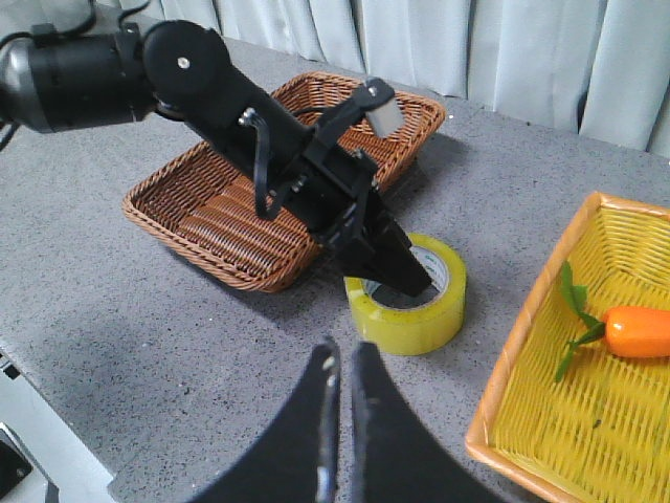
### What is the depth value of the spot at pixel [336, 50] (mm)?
834 mm

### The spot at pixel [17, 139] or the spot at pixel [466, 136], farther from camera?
the spot at pixel [17, 139]

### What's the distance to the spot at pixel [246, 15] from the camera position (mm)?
931 mm

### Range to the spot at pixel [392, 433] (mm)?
76 mm

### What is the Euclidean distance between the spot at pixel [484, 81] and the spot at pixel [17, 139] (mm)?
744 mm

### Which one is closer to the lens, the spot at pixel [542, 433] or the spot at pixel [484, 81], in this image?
the spot at pixel [542, 433]

